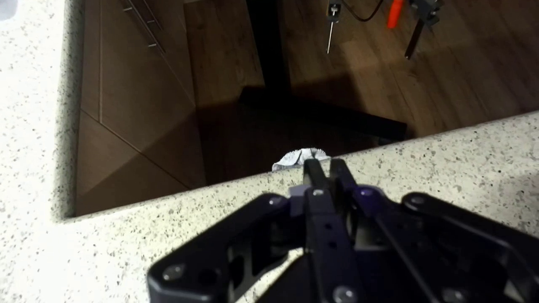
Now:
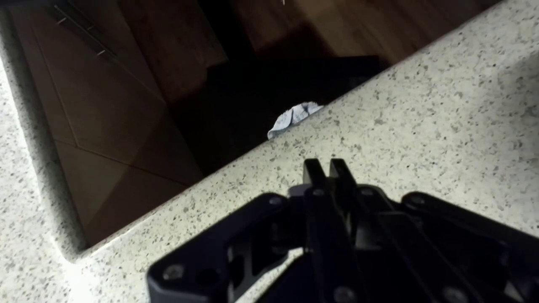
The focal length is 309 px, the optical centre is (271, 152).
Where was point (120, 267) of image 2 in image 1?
[94, 244]
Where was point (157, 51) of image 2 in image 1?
[204, 58]
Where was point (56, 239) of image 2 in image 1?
[49, 199]
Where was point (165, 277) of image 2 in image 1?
on the gripper
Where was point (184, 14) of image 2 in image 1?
[239, 32]
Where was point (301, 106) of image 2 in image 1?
[310, 150]
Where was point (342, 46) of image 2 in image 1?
[375, 105]
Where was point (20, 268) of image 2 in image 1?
[8, 216]
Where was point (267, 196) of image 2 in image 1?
on the gripper
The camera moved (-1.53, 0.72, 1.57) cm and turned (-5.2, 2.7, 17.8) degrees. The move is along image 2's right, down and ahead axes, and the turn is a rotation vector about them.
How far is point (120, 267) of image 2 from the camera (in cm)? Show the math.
Match in image 1: (94, 244)
Lens distortion: small
Corrected for the turn = (94, 244) rotated by (5.2, -2.7, -17.8) degrees = (113, 268)
Disparity in x = 113 − 120 = -7 px, too small to triangulate
Estimated depth ≈ 31.4 cm
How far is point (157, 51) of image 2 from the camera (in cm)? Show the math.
Match in image 1: (204, 58)
Lens distortion: small
Corrected for the turn = (204, 58) rotated by (5.2, -2.7, -17.8) degrees = (155, 54)
Disparity in y = 54 − 51 = 3 px, too small to triangulate
Estimated depth ≈ 139.0 cm
